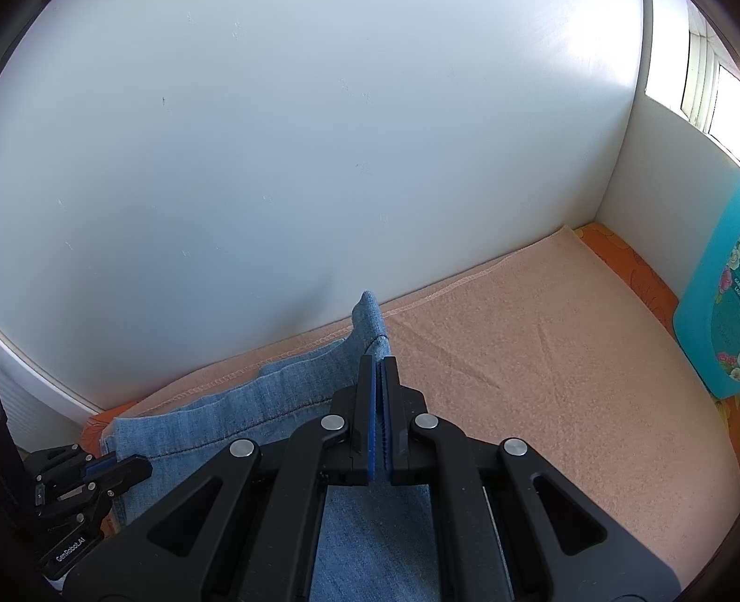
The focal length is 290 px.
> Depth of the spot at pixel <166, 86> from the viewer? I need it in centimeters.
7.9 cm
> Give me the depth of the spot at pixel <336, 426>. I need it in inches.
3.0 in
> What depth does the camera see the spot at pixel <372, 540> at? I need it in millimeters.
134 mm
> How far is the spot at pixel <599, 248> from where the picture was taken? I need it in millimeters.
345 mm
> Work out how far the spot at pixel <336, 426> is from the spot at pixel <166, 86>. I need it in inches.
6.3 in
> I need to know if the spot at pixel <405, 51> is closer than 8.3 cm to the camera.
no
